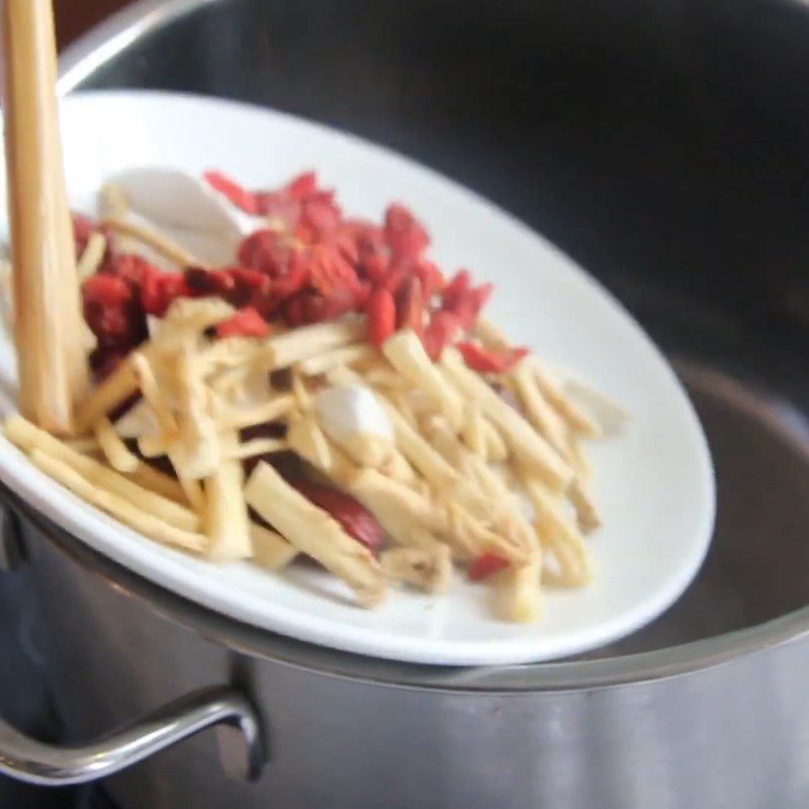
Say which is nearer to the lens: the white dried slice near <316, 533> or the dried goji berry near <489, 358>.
white dried slice
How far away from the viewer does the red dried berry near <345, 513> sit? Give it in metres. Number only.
0.414
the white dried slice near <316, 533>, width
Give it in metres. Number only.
0.010
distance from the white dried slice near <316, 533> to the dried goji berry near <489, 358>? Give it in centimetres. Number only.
9.2
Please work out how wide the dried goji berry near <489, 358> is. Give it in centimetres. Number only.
0.6
